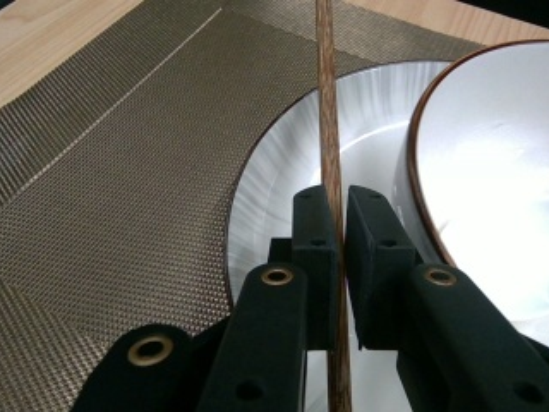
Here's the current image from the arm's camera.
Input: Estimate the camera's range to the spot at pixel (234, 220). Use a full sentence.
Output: Along the camera's viewing axis, the spot at pixel (234, 220) is 13.6 cm out.
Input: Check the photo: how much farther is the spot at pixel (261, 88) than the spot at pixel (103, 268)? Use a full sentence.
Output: Depth-wise, the spot at pixel (261, 88) exceeds the spot at pixel (103, 268) by 5.0 cm.
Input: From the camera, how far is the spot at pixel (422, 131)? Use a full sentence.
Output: The z-distance from the camera to the spot at pixel (422, 131) is 10.4 cm.
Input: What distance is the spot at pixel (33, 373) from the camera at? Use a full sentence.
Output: The range from the camera to the spot at pixel (33, 373) is 14.4 cm.
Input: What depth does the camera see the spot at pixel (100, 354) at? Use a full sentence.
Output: From the look of it, the spot at pixel (100, 354) is 14.6 cm from the camera.
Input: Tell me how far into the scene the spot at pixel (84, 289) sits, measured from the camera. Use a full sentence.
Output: The estimated depth of the spot at pixel (84, 289) from the camera is 16.0 cm.
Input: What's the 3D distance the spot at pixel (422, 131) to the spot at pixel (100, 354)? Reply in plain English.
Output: Straight-line distance, the spot at pixel (422, 131) to the spot at pixel (100, 354): 14.0 cm.
